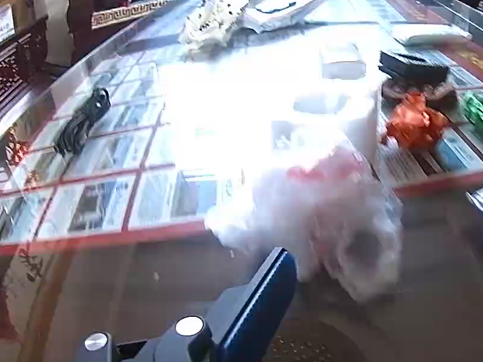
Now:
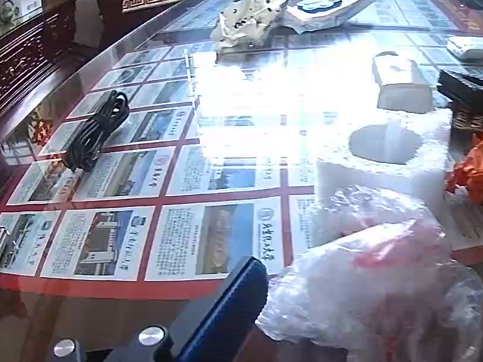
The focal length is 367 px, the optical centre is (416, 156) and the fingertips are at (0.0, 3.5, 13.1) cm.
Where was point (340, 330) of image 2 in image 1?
[279, 232]
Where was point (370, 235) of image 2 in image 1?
[302, 159]
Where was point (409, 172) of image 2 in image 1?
[340, 120]
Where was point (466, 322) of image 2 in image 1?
[385, 231]
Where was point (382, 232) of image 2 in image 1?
[310, 154]
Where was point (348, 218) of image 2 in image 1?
[288, 154]
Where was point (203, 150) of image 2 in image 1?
[175, 130]
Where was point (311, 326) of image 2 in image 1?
[255, 231]
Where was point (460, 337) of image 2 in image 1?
[381, 245]
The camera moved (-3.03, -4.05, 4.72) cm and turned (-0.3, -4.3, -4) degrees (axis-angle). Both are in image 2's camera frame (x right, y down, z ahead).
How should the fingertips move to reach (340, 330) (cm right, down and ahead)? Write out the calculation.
Same point in image 1: (279, 232)
Lens distortion: too large to triangulate
Estimated depth ≈ 14.5 cm
Right of the camera ≈ -3.3 cm
Down from the camera ≈ 7.6 cm
Offset = (right, down, depth) − fingertips = (-3.3, 7.6, 14.5) − (0.0, 3.5, 13.1) = (-3.3, 4.1, 1.4) cm
Between the fingers? no
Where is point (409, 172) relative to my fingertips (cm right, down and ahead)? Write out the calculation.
Same point in image 1: (340, 120)
Lens distortion: small
Without the rotation = (340, 120) rotated by (0.3, 4.3, 4) degrees = (371, 114)
Shift in y = 114 − 172 = -58 px
Pixels from centre = 114 − 156 = -42 px
Depth = (focal length × move down − pixels from centre × move ahead) ÷ shift = (367 × (-4.05) − (-42) × 4.72) ÷ (-58) = (-1486.35 − (-198.24)) ÷ (-58) = -1288.11 ÷ (-58) = 22.2 cm
Right of the camera = (x − centre x) × depth ÷ focal length = (409 − 416) × 22.2 ÷ 367 = -0.4 cm
Down from the camera = (y − centre y) × depth ÷ focal length = (172 − 156) × 22.2 ÷ 367 = 1.0 cm
Offset = (right, down, depth) − fingertips = (-0.4, 1.0, 22.2) − (0.0, 3.5, 13.1) = (-0.4, -2.5, 9.1) cm
Between the fingers? no
